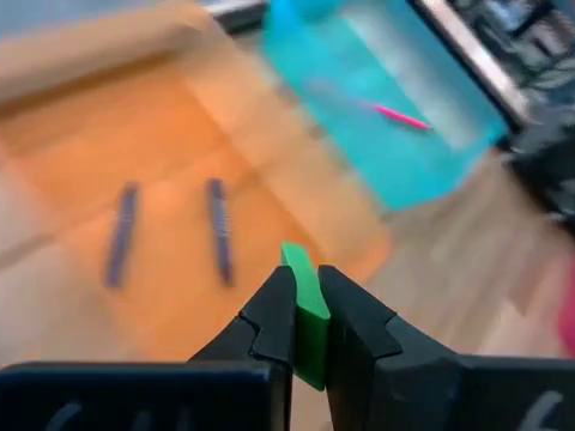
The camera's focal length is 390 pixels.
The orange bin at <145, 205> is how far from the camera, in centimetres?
~29.0cm
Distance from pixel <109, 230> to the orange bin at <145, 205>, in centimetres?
~3.3cm
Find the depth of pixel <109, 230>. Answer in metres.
~0.270m
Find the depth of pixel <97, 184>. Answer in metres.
~0.278m
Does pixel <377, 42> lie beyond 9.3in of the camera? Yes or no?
yes
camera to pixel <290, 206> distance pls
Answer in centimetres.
~35.2cm
